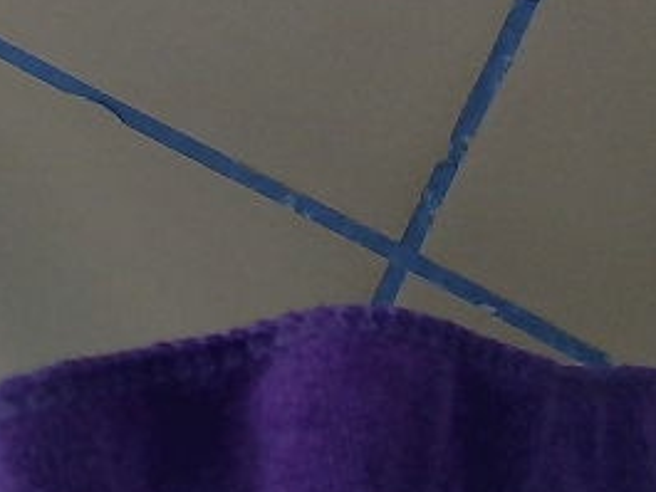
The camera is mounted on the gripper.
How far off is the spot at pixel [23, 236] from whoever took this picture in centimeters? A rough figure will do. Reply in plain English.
From the viewpoint of this photo, the spot at pixel [23, 236] is 62 centimeters away.

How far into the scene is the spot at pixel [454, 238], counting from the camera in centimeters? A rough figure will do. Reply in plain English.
The picture puts the spot at pixel [454, 238] at a depth of 53 centimeters.

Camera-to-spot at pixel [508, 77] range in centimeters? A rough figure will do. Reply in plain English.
The depth at the spot at pixel [508, 77] is 51 centimeters.

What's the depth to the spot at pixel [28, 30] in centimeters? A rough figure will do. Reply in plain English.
The distance between the lens and the spot at pixel [28, 30] is 59 centimeters.

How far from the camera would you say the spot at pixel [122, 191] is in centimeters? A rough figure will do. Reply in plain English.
From where the picture was taken, the spot at pixel [122, 191] is about 59 centimeters away.

